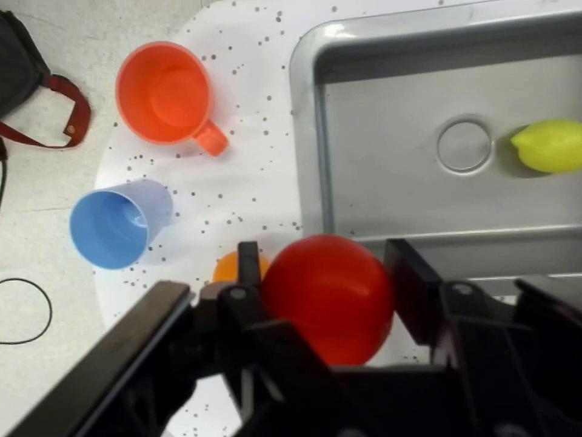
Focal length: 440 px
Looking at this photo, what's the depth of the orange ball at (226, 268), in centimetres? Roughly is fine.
It's about 29 cm away.

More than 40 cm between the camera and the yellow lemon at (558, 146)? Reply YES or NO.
NO

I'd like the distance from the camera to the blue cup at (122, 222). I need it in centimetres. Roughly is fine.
It's about 28 cm away.

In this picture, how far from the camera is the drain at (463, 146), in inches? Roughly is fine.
Roughly 14 in.

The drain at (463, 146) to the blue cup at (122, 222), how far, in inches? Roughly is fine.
10 in

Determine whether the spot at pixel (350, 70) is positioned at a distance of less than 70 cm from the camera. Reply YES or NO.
YES

